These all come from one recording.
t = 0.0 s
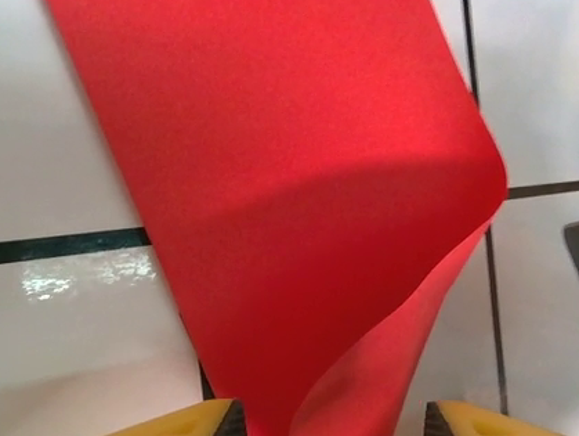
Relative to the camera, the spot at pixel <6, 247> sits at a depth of 10 centimetres.
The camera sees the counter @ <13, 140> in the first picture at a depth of 10 centimetres.
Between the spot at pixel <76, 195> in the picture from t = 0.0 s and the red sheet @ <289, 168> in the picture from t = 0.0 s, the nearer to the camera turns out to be the spot at pixel <76, 195> in the picture from t = 0.0 s.
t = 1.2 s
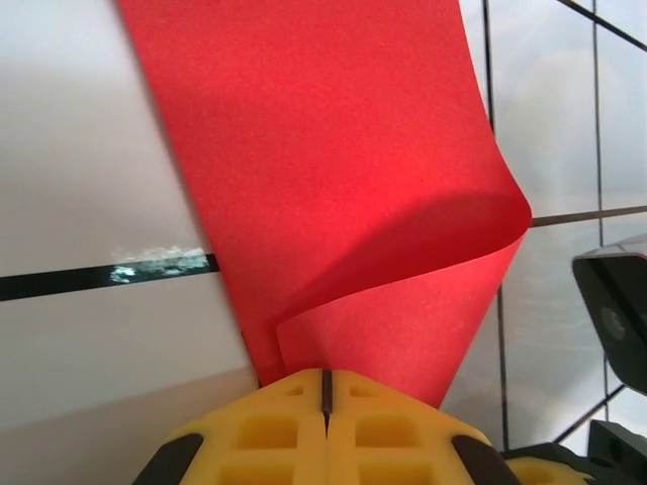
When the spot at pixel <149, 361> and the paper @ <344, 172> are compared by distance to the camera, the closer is the spot at pixel <149, 361>.
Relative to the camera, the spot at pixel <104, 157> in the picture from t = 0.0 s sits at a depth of 11 centimetres.
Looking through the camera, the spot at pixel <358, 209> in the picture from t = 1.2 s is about 11 centimetres away.
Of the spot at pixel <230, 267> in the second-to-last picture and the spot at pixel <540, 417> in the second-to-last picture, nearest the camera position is the spot at pixel <230, 267> in the second-to-last picture.
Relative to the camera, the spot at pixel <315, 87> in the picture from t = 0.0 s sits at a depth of 14 centimetres.
